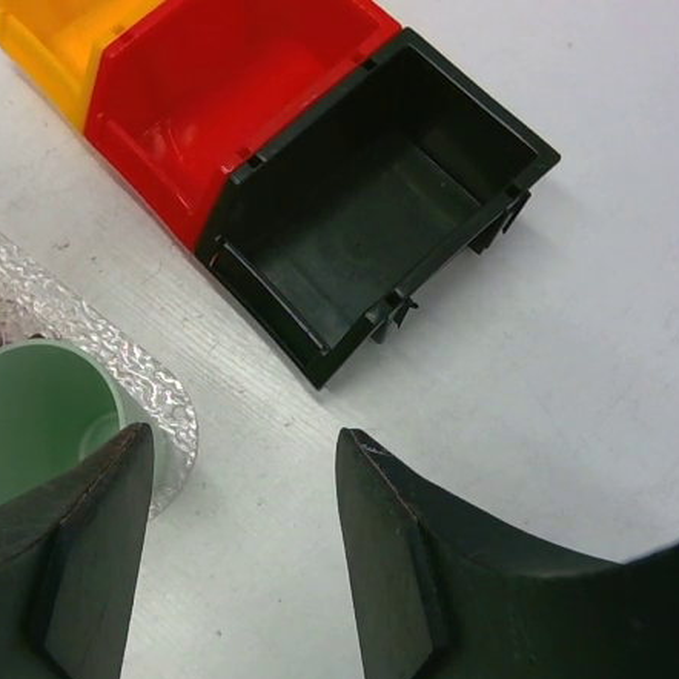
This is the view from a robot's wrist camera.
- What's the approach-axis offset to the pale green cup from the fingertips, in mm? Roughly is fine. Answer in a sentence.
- Only counting the approach direction, the pale green cup is forward of the fingertip plane by 107 mm.
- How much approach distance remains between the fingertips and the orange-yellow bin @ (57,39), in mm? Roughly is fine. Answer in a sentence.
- The forward distance from the fingertips along the approach axis to the orange-yellow bin is 412 mm.
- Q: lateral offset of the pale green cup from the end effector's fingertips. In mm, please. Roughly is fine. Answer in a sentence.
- The lateral move that lines the hand up with the pale green cup is 111 mm left.
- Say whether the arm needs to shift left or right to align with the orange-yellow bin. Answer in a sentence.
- The side of the gripper that the orange-yellow bin is on is the left.
